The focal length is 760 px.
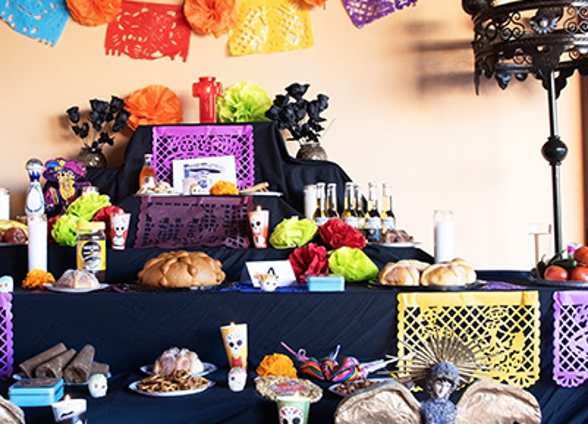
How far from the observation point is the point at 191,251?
280 cm

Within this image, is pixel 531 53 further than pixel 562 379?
Yes

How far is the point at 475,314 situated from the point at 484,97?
163cm

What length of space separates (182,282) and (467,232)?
1.82 meters

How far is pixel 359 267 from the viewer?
8.88 ft

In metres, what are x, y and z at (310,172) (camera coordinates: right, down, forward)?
(0.07, -0.18, 3.34)

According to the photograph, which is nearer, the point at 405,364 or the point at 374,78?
the point at 405,364

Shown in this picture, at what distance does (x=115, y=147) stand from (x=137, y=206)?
688mm

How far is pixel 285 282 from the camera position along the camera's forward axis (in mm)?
2667

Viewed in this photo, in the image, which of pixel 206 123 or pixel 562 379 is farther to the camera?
pixel 206 123

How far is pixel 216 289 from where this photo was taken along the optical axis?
2515 mm

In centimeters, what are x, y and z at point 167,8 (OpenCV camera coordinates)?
(-63, -102, 372)

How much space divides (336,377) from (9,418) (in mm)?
957

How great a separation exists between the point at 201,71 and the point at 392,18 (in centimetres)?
98

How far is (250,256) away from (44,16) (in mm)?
1768

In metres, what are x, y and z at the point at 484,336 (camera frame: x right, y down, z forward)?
(0.60, 0.40, 2.50)

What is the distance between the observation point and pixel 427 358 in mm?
2207

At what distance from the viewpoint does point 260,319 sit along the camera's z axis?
249 centimetres

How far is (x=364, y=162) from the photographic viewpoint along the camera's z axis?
3.77m

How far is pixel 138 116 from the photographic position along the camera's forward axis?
11.7 feet

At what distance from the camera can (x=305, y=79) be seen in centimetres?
376
